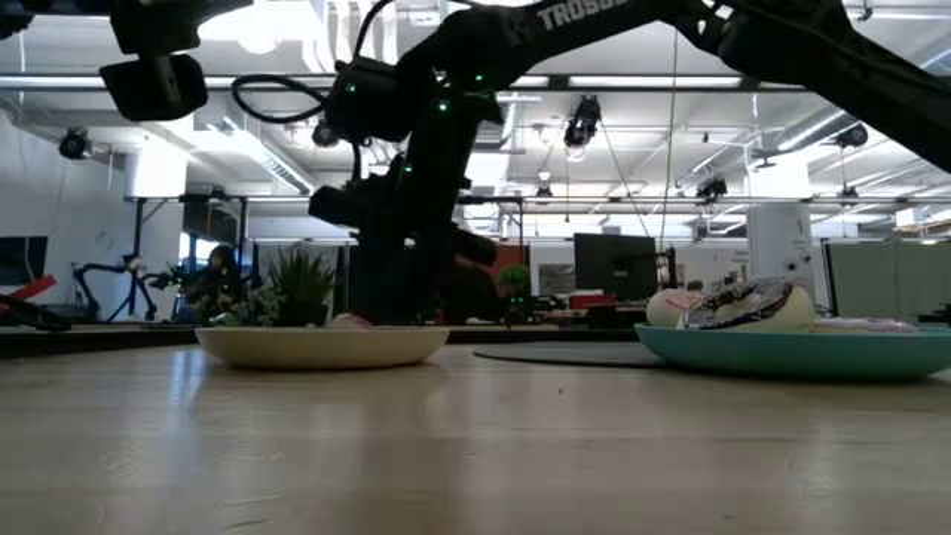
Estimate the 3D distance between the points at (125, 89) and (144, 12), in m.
0.057
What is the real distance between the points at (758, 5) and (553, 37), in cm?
16.0
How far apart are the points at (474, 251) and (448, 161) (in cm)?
9.4
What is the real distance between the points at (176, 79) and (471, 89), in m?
0.243
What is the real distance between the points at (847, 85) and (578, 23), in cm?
22.2
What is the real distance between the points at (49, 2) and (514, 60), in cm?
33.7
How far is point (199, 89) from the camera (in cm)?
38.8
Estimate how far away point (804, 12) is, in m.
0.374
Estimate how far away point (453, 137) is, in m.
0.414
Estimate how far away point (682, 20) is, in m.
0.443
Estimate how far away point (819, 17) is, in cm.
37.3
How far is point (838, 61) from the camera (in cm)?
38.1
